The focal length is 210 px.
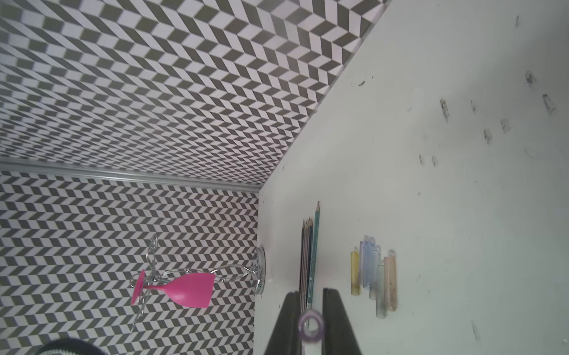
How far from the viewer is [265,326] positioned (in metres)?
0.564

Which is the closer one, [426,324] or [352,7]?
[426,324]

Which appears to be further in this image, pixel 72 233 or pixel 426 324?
pixel 72 233

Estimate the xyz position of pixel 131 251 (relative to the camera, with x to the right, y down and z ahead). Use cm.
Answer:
(-50.7, 23.5, 73.0)

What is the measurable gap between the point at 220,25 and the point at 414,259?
368 millimetres

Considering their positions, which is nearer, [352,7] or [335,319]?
[335,319]

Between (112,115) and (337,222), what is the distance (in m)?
0.538

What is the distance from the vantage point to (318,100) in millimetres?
436

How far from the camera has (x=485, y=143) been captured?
0.138 meters

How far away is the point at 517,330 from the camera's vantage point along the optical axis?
0.108 metres

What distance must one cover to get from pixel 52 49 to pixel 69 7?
9.8 cm

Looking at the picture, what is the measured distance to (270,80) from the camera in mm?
399

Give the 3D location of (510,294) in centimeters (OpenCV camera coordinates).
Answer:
(13.8, 6.7, 11.3)

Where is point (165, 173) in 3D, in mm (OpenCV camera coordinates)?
(-434, -10, 807)

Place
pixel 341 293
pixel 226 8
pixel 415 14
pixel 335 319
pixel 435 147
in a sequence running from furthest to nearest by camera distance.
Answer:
pixel 226 8
pixel 341 293
pixel 415 14
pixel 435 147
pixel 335 319

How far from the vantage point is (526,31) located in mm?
126

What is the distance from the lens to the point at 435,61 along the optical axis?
185mm

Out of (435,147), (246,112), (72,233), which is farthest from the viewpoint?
(72,233)

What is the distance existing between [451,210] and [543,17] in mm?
125

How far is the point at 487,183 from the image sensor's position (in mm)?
133

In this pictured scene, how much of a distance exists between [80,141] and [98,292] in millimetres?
424

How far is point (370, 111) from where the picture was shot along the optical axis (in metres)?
0.261

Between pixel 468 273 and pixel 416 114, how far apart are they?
0.136 meters
